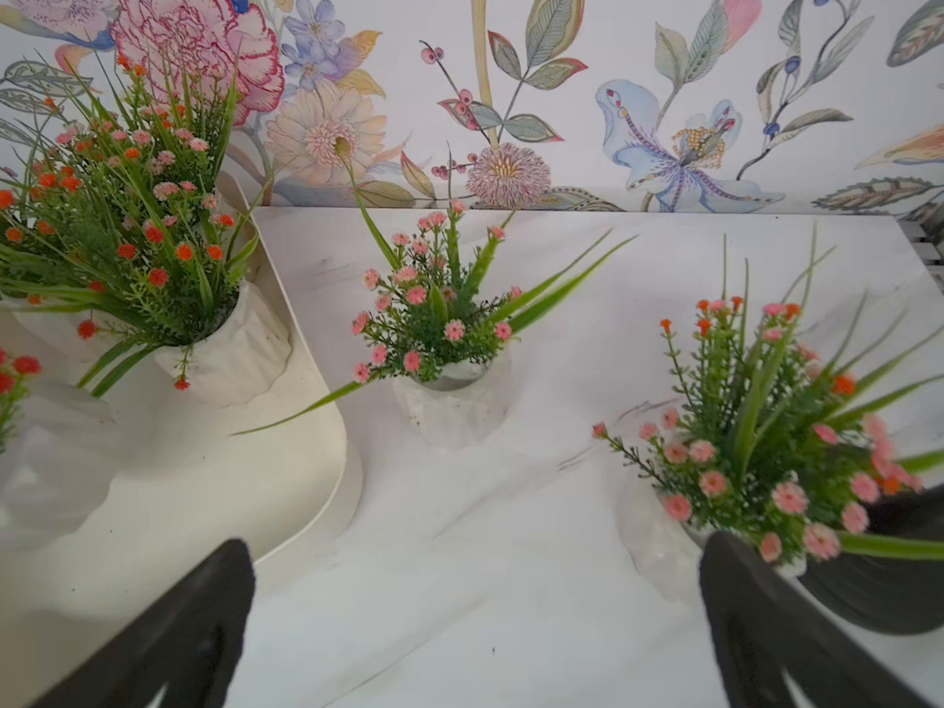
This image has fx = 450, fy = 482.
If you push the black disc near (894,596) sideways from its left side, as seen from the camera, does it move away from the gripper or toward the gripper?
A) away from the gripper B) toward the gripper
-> A
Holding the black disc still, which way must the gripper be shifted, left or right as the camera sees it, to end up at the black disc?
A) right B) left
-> A
